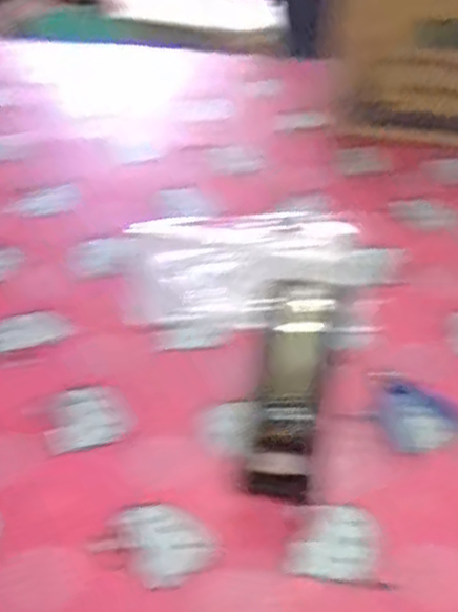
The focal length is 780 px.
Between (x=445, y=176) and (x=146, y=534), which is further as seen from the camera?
(x=445, y=176)

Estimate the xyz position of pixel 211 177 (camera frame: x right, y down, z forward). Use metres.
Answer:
(-0.022, -0.176, 1.107)

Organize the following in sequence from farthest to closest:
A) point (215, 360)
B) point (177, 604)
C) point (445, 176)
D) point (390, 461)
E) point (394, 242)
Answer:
point (445, 176)
point (394, 242)
point (215, 360)
point (390, 461)
point (177, 604)

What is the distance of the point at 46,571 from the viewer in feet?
2.02

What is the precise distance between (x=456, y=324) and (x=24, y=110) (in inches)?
30.49

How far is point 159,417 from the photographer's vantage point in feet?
2.40

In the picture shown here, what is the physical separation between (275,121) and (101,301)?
1.622 feet

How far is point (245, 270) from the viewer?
899 mm

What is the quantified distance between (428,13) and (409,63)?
2.65 inches

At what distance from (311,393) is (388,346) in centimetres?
19.1

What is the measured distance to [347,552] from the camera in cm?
63.1

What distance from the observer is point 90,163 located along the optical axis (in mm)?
1075

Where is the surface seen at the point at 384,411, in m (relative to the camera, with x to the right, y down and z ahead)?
(0.153, 0.103, 0.749)

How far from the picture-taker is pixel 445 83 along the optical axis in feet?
3.71

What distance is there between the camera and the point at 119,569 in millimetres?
616

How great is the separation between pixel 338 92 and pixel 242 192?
0.22 m

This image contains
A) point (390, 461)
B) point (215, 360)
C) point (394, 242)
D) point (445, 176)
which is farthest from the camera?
point (445, 176)

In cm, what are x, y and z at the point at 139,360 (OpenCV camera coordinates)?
(-9.0, 5.5, 79.3)

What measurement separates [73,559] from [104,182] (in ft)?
1.92

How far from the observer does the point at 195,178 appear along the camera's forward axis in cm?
109.3

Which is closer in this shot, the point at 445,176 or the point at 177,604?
the point at 177,604

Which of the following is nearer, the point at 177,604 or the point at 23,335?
the point at 177,604

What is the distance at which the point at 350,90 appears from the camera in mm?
1155
